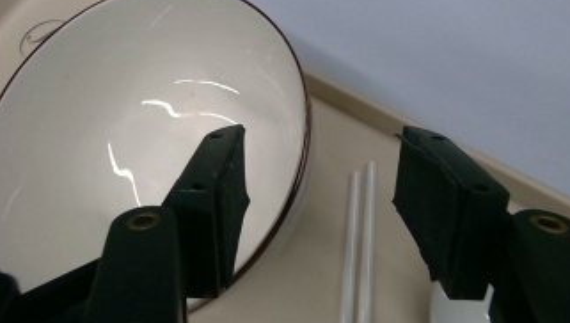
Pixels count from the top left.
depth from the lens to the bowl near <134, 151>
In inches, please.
I'd estimate 6.9 inches.
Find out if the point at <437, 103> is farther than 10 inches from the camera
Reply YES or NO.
NO.
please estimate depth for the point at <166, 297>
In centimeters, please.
It's about 5.4 centimeters away.
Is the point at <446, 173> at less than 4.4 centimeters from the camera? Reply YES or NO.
NO.
